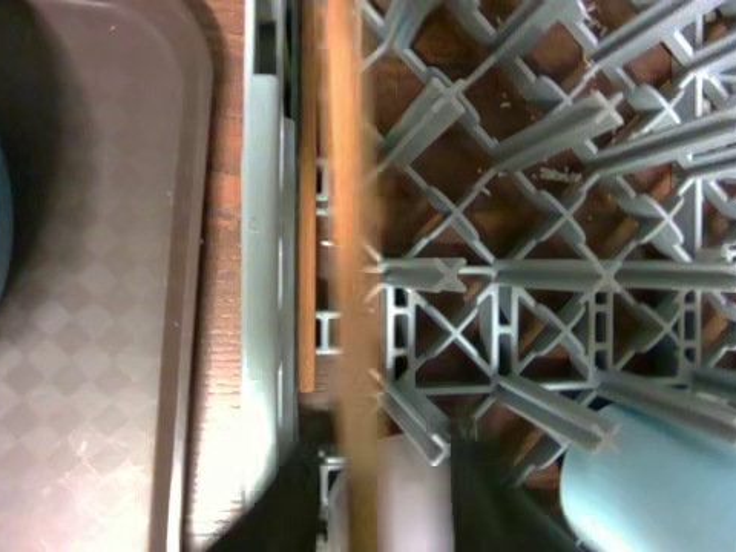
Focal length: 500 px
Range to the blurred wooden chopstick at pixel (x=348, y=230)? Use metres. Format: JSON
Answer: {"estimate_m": 0.139}
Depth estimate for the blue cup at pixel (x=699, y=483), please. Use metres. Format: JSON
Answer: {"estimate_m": 0.171}
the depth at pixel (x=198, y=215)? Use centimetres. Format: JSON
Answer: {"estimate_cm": 21.8}
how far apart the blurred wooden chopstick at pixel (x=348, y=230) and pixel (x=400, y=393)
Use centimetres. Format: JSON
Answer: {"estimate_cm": 9.3}
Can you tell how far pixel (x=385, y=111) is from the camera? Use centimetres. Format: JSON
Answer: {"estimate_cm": 22.8}
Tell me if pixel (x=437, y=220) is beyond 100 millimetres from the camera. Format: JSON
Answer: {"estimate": true}
